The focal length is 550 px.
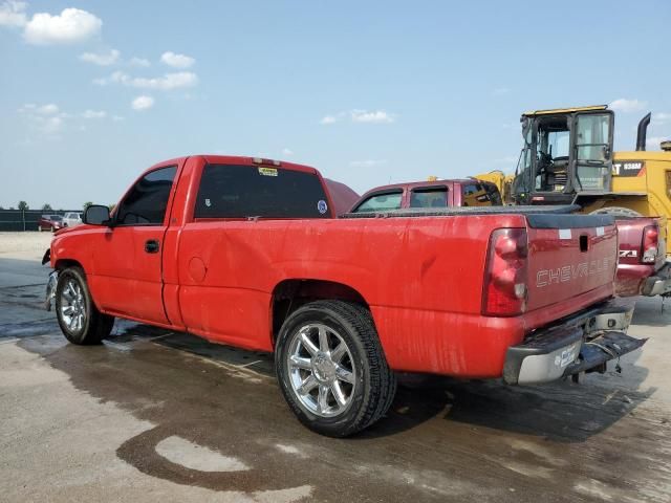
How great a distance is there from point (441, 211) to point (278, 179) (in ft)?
6.23

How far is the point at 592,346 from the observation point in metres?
3.39

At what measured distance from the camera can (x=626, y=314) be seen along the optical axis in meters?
3.82

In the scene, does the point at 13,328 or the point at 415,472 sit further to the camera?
the point at 13,328

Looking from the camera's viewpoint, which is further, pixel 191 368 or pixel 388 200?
pixel 388 200

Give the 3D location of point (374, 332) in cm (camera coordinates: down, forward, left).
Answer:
(49, 329, -24)

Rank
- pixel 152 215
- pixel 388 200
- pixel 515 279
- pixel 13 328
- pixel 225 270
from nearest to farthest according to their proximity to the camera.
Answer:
1. pixel 515 279
2. pixel 225 270
3. pixel 152 215
4. pixel 13 328
5. pixel 388 200

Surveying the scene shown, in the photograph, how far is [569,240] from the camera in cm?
326

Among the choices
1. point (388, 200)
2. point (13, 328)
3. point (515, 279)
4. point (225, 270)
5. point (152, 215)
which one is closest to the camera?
point (515, 279)

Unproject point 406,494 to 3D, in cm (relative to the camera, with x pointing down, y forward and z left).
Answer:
(123, 278, -36)

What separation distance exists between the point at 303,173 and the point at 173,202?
1.44 metres

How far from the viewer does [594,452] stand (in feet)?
10.8

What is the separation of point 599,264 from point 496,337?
1.51 meters

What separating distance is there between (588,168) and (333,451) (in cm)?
947

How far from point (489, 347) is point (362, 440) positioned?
1.14 metres

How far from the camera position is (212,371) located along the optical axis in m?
4.96

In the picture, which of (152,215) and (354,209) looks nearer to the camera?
(152,215)

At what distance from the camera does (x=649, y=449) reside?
11.0ft

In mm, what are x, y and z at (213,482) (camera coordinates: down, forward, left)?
(1229, 2906, 649)

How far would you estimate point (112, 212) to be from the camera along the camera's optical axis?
210 inches

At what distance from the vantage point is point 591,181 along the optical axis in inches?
423

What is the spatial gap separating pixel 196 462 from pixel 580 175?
997 centimetres

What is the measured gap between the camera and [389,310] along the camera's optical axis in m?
3.12
